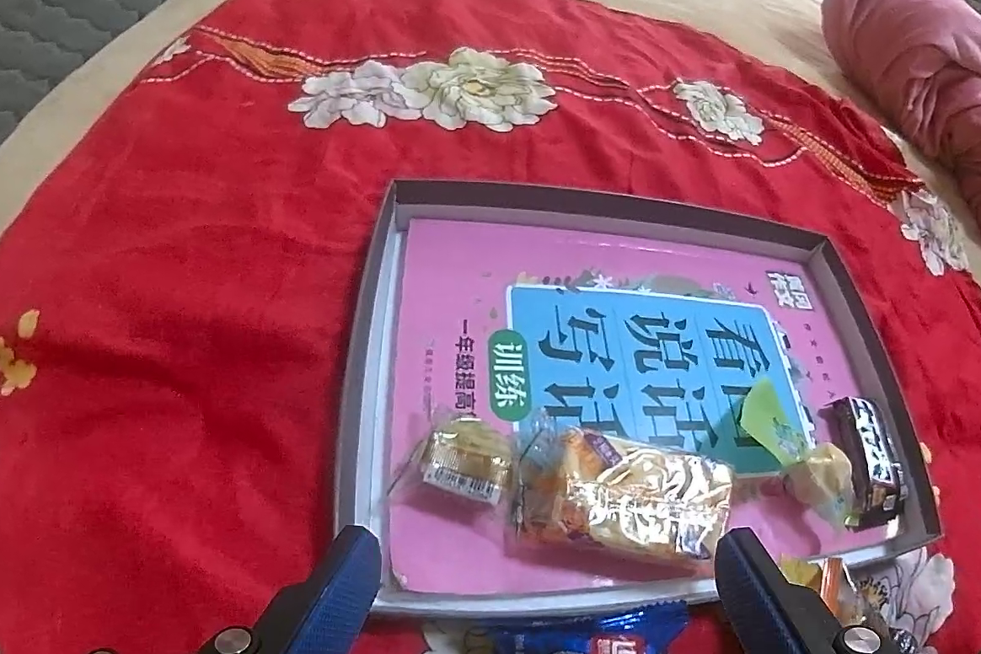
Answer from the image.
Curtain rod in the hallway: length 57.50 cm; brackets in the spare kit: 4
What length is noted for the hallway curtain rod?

57.50 cm

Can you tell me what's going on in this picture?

A two-jawed gripper is reaching toward a shallow box holding a pink Chinese workbook and several wrapped snacks, all set on a red flowered cloth.

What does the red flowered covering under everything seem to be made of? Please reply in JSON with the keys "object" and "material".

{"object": "red flowered covering", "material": "fabric"}

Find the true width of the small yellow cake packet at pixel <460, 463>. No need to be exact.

approx. 4 cm

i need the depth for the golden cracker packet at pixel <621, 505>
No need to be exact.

approx. 20 cm

